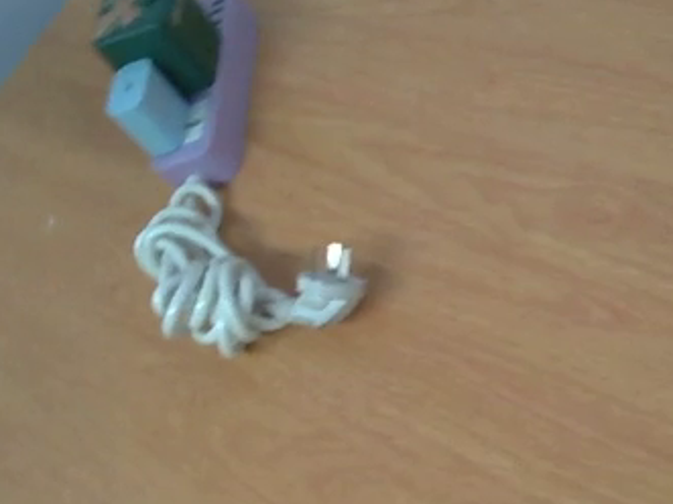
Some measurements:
| the surface at (194, 214) distance to camera (cm) | 51.1 |
| the surface at (627, 218) depth (cm) | 38.1 |
| the surface at (13, 92) z-depth (cm) | 76.8 |
